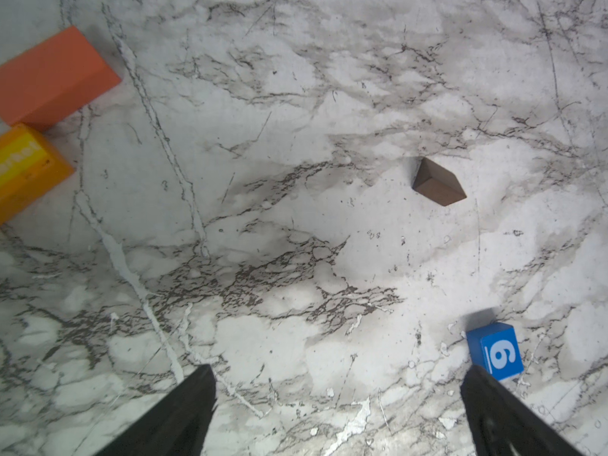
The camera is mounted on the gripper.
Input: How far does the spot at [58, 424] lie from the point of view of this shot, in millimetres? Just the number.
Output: 159
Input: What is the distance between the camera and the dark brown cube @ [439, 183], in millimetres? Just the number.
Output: 161
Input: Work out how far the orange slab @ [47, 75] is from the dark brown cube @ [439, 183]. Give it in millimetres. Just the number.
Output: 241
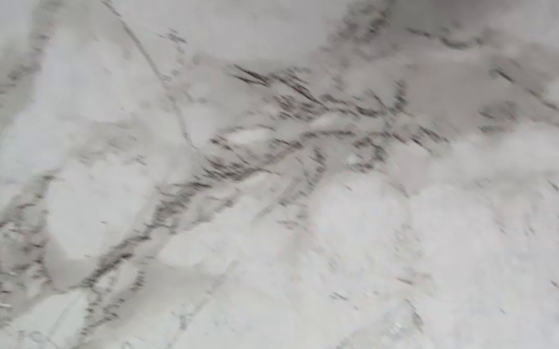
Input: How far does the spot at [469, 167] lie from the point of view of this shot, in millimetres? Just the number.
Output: 178
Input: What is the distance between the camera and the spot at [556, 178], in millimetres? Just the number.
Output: 164
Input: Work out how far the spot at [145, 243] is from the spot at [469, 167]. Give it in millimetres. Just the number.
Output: 154
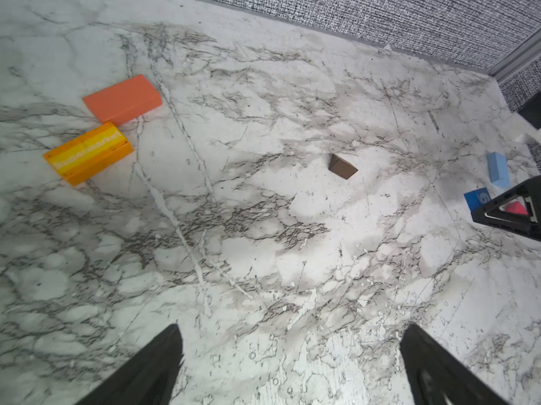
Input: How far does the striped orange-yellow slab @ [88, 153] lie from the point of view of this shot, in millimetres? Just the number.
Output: 219
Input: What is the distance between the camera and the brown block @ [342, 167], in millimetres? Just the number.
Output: 283
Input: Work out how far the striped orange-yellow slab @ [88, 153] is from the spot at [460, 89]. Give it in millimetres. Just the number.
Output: 646
